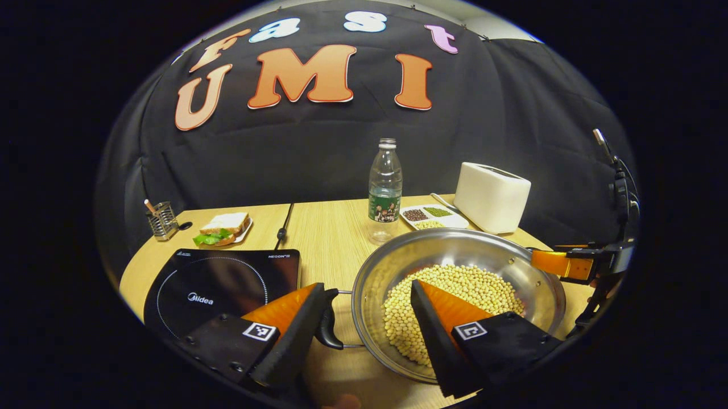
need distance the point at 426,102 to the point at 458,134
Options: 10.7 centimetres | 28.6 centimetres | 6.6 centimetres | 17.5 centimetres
17.5 centimetres
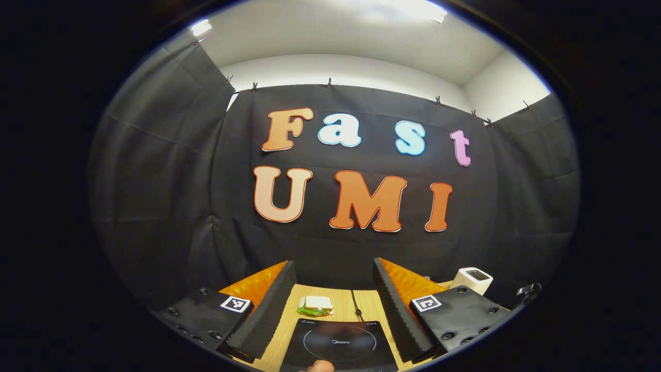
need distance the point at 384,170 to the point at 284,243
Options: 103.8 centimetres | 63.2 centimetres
63.2 centimetres
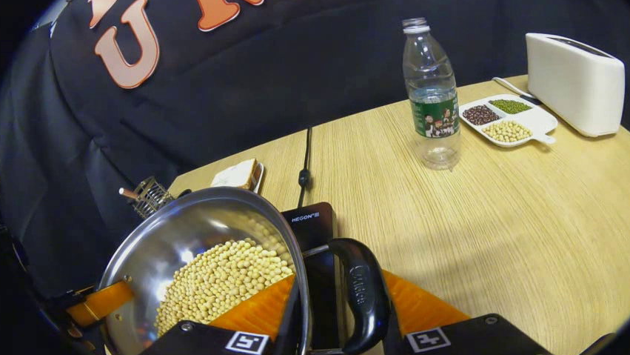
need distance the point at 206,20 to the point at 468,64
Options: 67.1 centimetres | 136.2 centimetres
67.1 centimetres
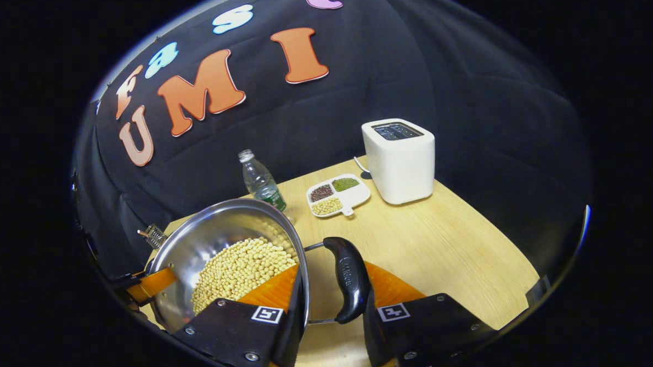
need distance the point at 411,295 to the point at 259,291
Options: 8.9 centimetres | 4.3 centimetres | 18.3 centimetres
8.9 centimetres
